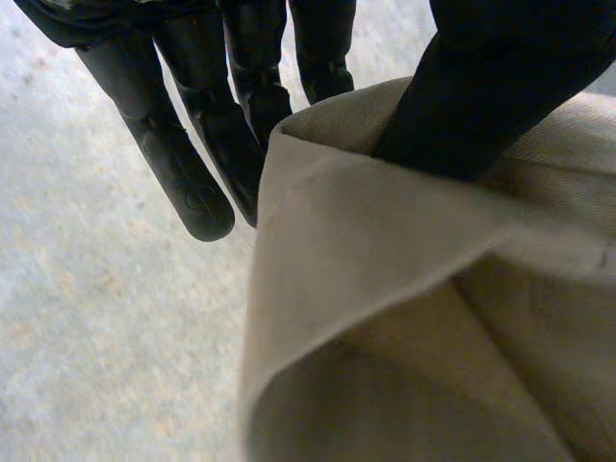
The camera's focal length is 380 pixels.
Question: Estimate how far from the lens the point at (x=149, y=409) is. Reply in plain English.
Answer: The point at (x=149, y=409) sits about 63.0 cm away.

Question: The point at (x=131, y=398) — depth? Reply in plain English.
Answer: The depth is 62.4 cm.

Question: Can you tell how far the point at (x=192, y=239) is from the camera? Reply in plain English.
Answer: Somewhere near 69.8 cm.

